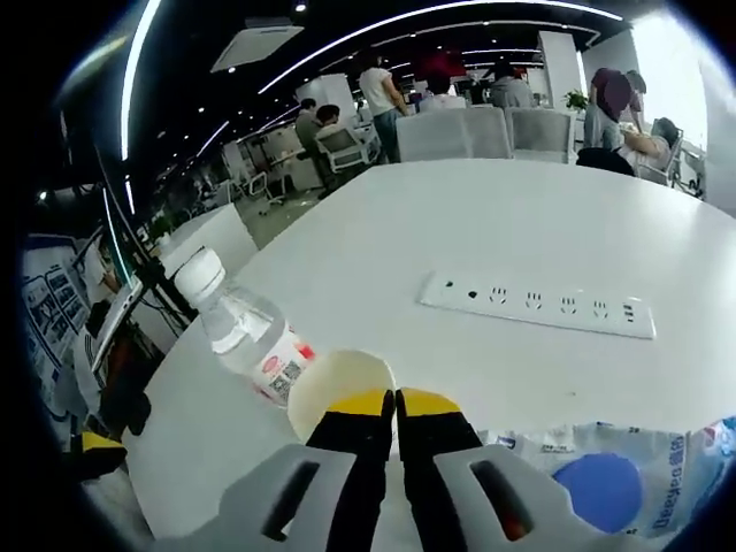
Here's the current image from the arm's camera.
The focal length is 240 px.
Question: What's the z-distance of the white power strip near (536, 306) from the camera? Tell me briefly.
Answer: Roughly 0.24 m from the viewpoint.

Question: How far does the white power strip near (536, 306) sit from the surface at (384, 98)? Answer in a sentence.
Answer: I'd say 2.09 m.

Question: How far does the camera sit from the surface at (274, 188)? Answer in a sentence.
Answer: The surface at (274, 188) sits about 4.11 m away.

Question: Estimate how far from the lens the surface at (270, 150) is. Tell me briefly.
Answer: Depth: 4.36 m.

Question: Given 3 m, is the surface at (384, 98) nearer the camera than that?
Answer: Yes

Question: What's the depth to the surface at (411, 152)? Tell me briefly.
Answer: About 0.92 m.

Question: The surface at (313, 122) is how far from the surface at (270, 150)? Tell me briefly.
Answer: Looks like 2.73 m.

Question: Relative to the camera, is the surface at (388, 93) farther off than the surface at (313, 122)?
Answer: No

